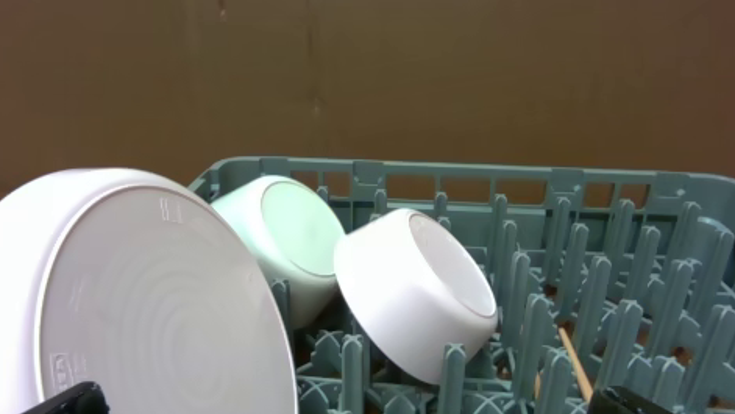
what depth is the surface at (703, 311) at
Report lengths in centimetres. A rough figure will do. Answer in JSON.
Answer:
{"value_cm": 43}
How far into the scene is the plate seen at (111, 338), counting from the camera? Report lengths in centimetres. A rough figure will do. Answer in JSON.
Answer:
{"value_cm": 17}
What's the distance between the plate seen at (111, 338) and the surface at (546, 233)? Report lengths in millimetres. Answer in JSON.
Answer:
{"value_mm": 425}
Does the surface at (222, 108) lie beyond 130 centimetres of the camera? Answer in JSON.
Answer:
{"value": false}
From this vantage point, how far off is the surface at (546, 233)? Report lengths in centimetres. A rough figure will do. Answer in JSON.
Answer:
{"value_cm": 50}
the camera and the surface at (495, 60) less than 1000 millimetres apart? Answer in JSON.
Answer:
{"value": true}
